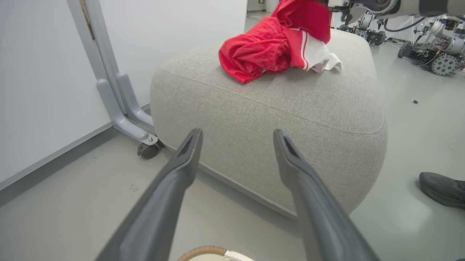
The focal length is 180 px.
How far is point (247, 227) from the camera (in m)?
0.508
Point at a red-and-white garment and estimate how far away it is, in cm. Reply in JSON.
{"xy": [262, 54], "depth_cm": 32.9}
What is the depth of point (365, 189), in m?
0.330
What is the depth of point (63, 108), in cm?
53.4
